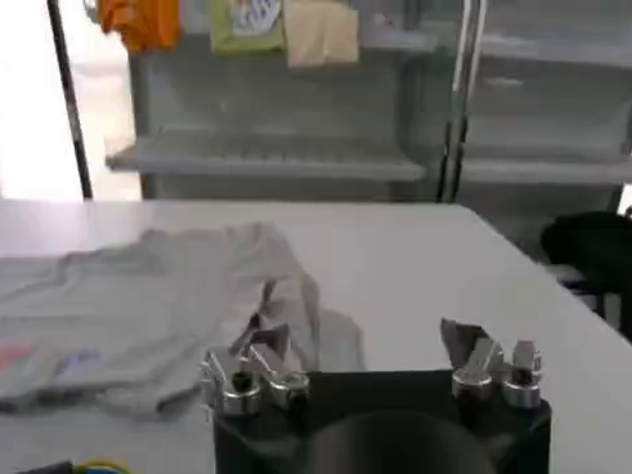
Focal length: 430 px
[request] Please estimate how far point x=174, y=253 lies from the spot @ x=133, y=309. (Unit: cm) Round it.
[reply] 12cm
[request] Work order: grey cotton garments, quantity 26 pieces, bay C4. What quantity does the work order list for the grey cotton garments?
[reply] 26 pieces
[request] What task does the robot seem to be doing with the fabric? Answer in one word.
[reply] Folding
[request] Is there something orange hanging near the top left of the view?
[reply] Yes, something orange hangs from the shelf there.
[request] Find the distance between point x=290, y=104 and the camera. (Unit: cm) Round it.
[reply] 154cm
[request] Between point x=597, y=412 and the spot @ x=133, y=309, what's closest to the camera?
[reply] point x=597, y=412
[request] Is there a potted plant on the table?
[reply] No, there is no potted plant on the table.
